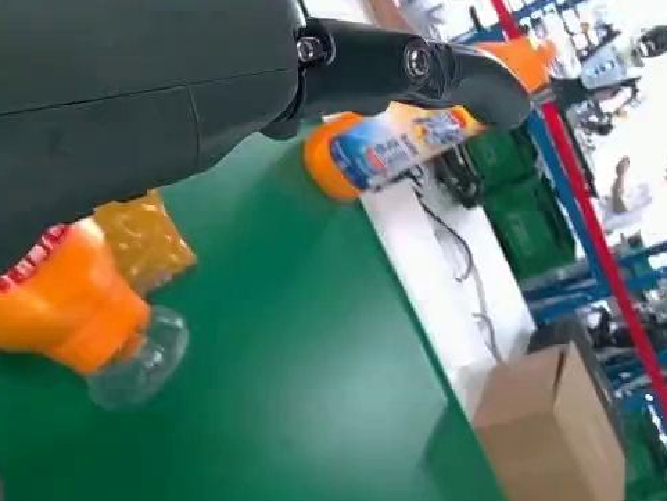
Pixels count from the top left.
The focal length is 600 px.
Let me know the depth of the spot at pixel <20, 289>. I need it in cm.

29

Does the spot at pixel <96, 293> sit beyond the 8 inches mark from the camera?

yes

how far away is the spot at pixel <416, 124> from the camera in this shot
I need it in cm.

60

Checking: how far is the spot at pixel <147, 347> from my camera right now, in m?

0.33

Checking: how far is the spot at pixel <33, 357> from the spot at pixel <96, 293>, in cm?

7

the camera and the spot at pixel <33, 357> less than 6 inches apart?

no

